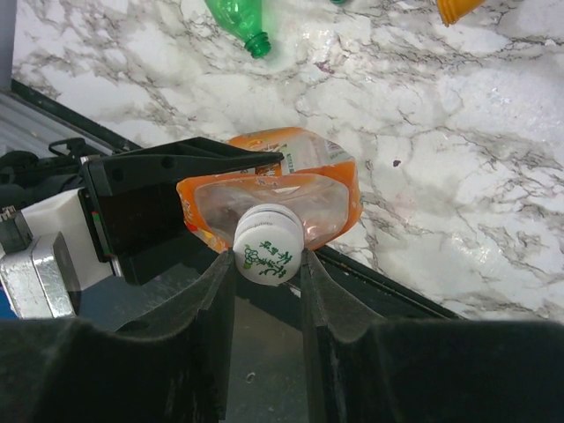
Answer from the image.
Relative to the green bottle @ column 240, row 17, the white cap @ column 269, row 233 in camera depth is closer.
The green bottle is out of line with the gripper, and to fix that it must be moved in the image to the right.
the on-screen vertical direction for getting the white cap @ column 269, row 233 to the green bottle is up
